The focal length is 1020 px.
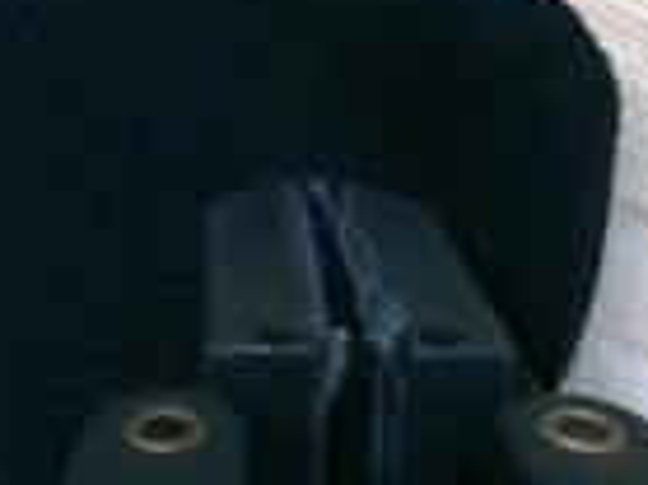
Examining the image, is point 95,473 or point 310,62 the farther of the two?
point 310,62

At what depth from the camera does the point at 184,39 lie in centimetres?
10.8

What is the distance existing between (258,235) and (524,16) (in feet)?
0.116

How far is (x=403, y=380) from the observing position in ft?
0.246

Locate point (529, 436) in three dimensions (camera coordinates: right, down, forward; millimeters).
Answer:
(14, 14, 73)

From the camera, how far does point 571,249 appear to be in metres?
0.098

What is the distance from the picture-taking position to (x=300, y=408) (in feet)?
0.249

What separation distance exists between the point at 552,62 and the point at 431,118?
0.042 feet

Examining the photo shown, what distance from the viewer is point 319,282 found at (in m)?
0.085

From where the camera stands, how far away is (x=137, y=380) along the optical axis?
92mm

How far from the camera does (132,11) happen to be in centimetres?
11.1

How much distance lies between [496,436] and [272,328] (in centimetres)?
1.8

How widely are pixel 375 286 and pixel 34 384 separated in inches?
1.30

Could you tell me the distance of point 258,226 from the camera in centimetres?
9.3

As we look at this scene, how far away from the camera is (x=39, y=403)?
9.1 centimetres

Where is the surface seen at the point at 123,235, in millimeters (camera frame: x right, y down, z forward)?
(-20, -1, 97)

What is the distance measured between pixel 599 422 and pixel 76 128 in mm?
59

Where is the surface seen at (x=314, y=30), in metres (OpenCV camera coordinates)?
(-0.001, -0.022, 0.106)

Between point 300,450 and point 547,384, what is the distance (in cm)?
2.8

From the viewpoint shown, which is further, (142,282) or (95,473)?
(142,282)
